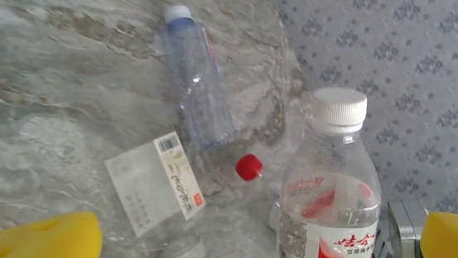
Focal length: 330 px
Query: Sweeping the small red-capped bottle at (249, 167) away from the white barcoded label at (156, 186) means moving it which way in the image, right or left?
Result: right
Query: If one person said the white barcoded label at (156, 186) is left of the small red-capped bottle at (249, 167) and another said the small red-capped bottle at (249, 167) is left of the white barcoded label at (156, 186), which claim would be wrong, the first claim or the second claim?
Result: the second claim
